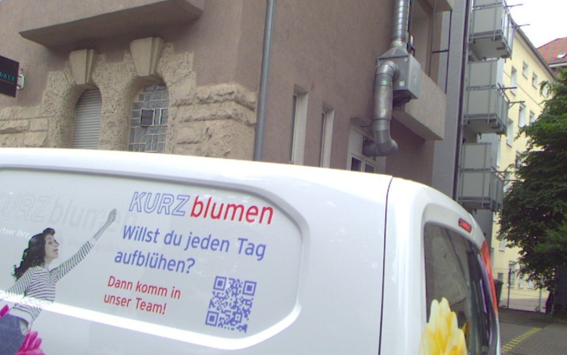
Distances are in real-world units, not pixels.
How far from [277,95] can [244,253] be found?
7004 mm

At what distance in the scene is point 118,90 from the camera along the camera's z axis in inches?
352

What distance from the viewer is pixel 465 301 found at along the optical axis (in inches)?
73.1

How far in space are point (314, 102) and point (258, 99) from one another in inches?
66.7

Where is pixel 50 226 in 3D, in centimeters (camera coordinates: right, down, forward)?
(-93, 19, 223)

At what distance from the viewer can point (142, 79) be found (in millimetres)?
8840

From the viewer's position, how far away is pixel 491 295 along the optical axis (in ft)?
6.88

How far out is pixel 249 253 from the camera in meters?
1.72

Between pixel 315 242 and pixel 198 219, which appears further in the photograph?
pixel 198 219

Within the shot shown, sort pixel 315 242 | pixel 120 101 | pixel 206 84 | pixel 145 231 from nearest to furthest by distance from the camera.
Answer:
1. pixel 315 242
2. pixel 145 231
3. pixel 206 84
4. pixel 120 101

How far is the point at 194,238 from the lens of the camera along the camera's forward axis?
1771 mm

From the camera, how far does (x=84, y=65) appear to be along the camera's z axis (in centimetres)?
936

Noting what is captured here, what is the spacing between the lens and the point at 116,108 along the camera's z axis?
8939 millimetres

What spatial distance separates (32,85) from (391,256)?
10107 millimetres

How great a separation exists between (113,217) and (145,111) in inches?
272

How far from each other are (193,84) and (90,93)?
8.38ft

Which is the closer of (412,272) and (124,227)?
(412,272)

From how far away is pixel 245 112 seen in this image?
312 inches

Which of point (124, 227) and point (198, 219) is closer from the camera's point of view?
point (198, 219)

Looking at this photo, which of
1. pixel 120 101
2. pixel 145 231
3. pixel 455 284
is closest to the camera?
pixel 455 284

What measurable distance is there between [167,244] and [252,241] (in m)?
0.28

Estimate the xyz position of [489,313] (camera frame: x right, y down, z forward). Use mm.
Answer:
(759, 483, 2081)

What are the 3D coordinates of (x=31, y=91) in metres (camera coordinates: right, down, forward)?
(-4.48, -1.46, 10.15)
